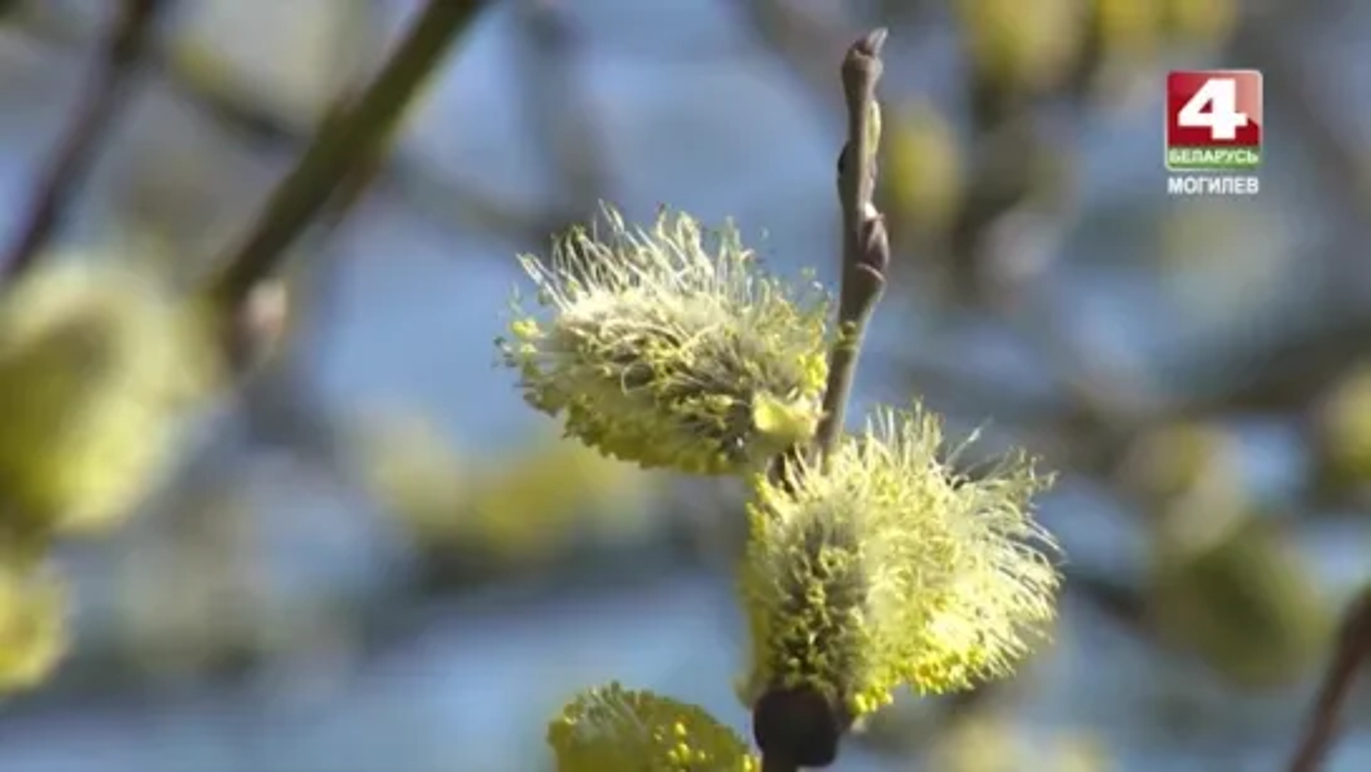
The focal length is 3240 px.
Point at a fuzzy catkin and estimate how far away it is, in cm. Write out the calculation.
Location: (672, 348)
Endpoints: (516, 303), (821, 391)
Span in pixels = √((821 − 516)² + (391 − 303)²) = 317 px
Real span ≈ 3.2 cm
Depth = focal length × real span ÷ span in pixels = 3240 × 3.2 ÷ 317 = 32.7 cm
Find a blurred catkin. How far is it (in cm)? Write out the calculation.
Location: (1241, 604)
Endpoints: (1155, 551), (1321, 652)
Span in pixels = √((1321 − 1155)² + (652 − 551)²) = 194 px
Real span ≈ 3.0 cm
Depth = focal length × real span ÷ span in pixels = 3240 × 3.0 ÷ 194 = 50.1 cm
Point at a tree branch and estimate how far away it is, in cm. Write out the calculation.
Location: (859, 230)
Endpoints: (828, 451), (869, 33)
Span in pixels = √((869 − 828)² + (451 − 33)²) = 420 px
Real span ≈ 4.0 cm
Depth = focal length × real span ÷ span in pixels = 3240 × 4.0 ÷ 420 = 30.9 cm
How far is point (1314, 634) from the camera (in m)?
0.504
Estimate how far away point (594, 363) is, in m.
0.325
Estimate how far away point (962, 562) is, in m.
0.325
